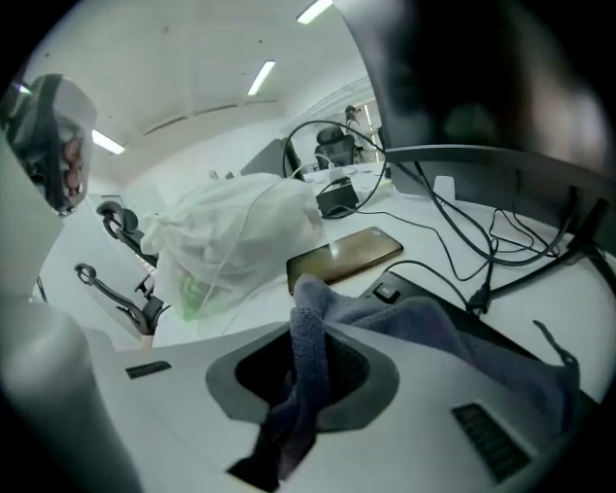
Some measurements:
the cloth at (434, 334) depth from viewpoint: 9cm
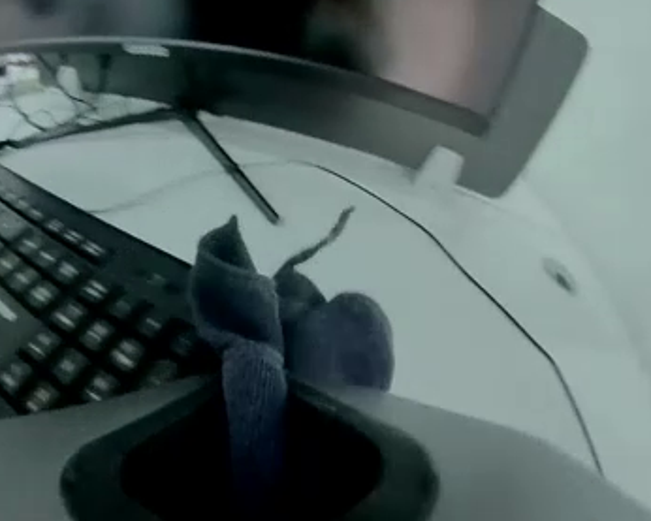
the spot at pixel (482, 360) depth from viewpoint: 19cm
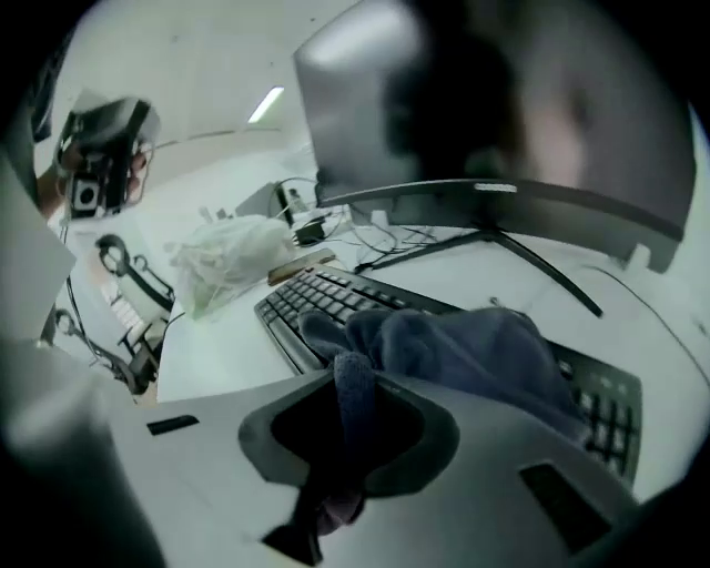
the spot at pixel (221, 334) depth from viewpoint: 22cm
